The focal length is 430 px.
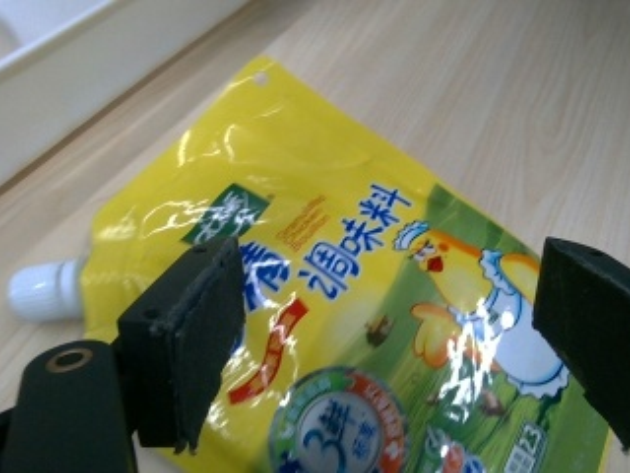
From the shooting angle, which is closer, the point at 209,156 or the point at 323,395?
the point at 323,395

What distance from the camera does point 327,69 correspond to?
0.239 meters

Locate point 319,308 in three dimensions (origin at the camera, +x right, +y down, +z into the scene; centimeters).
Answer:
(0.2, 2.5, 14.9)

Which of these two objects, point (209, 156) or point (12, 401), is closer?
point (12, 401)

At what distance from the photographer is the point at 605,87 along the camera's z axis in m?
0.248

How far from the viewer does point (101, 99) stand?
0.661 feet

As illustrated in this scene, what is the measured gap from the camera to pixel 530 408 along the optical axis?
0.439ft

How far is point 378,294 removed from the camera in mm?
150

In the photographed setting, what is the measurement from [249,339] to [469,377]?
0.245ft

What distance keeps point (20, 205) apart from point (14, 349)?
0.062 meters

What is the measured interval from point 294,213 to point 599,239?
14.8cm

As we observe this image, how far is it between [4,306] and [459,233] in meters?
0.174

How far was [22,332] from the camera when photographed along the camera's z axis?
0.533ft

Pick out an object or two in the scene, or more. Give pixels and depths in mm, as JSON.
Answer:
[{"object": "pouch", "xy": [359, 257], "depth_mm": 159}]

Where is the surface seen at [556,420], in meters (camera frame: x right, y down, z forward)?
(0.079, 0.061, 0.133)

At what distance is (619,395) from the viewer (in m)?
0.070

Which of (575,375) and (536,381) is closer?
(575,375)

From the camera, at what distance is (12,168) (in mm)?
183
